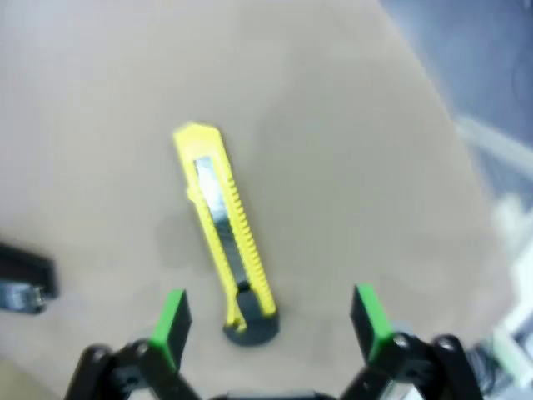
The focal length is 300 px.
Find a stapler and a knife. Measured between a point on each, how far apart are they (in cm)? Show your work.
Stapler: pixel (22, 280), depth: about 14.6 cm
Knife: pixel (222, 226), depth: about 16.6 cm
Difference in the image plane: about 14.1 cm
Depth difference = 16.6 - 14.6 = 2.0 cm
Total distance = sqrt(difference in the image plane^2 + depth difference^2) = sqrt(14.1^2 + 2.0^2) = 14.2 cm
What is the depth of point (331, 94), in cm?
14.8
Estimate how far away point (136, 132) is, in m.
0.15
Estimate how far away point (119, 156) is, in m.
0.15
